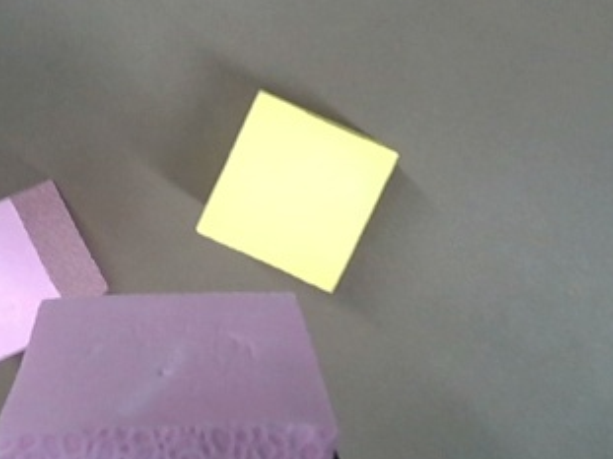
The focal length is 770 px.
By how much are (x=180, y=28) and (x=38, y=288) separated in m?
0.14

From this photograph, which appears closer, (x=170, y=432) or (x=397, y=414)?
(x=170, y=432)

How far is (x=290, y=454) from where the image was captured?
128 mm

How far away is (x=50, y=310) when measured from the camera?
15.8 centimetres

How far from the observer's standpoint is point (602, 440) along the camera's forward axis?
0.39 metres

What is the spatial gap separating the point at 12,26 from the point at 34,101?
3.7cm

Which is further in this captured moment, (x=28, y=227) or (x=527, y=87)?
(x=527, y=87)

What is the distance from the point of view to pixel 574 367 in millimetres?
387

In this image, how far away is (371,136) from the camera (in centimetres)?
36.3

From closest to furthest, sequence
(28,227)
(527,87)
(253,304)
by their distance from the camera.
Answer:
(253,304) < (28,227) < (527,87)

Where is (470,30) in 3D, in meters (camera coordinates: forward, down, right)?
(0.356, -0.091, 0.074)

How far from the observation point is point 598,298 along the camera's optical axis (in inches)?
15.00

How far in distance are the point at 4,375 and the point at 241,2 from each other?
0.22 metres

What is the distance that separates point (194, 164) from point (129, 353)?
225mm

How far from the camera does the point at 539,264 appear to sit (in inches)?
14.84

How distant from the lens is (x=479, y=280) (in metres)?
0.38

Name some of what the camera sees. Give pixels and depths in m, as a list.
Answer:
- pale pink cube [168,454]: 0.125 m

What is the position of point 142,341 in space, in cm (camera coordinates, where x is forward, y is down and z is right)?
(14.9, 2.2, -3.2)
